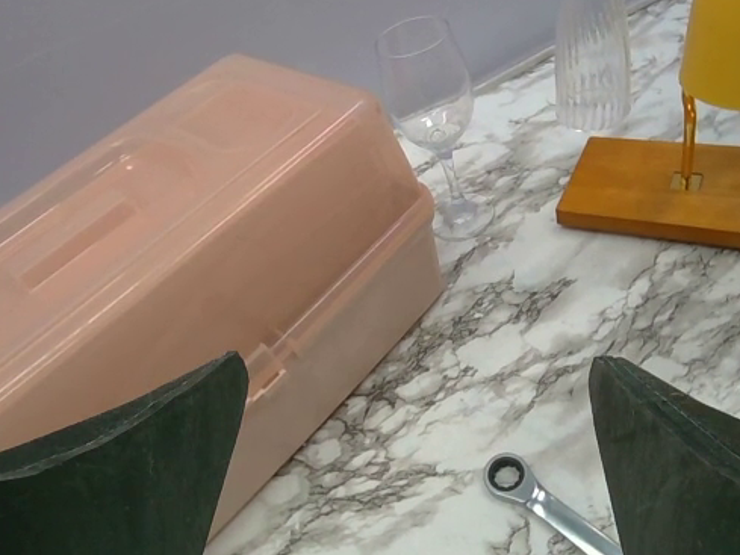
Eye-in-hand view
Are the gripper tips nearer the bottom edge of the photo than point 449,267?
Yes.

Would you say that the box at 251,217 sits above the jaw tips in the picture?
Yes.

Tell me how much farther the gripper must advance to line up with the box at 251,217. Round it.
That'd be 8 in.

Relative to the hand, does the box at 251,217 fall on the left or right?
Looks like left.

